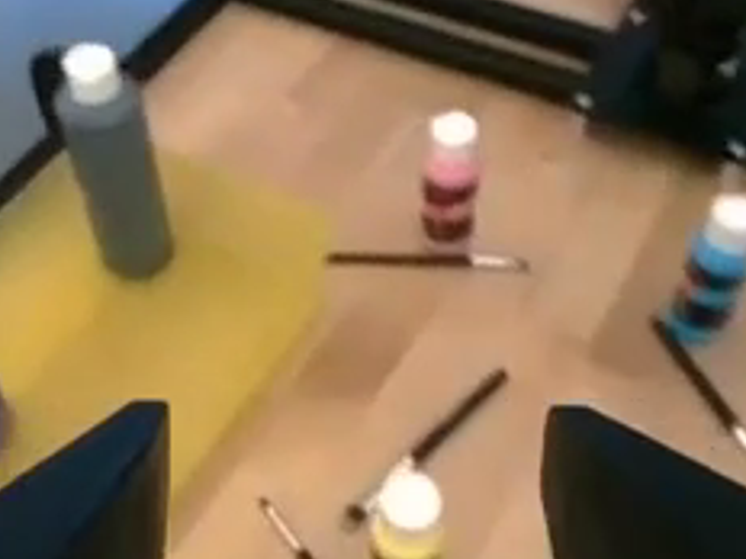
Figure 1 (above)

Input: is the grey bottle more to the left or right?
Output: left
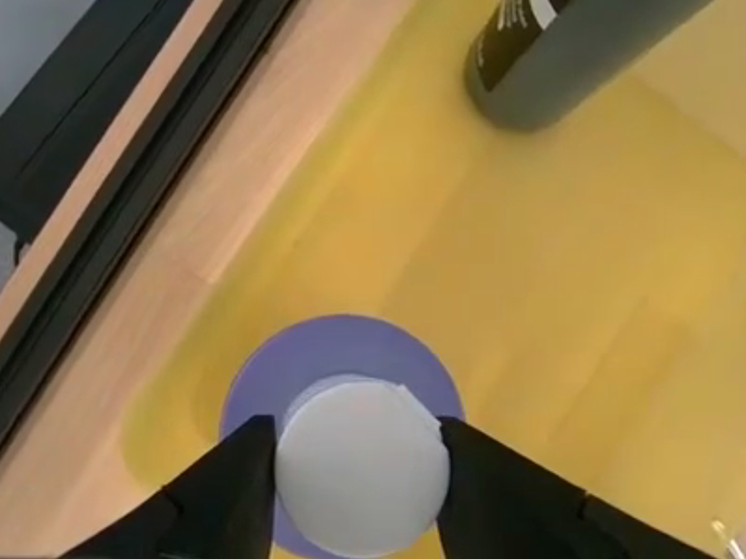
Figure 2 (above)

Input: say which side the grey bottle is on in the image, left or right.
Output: right
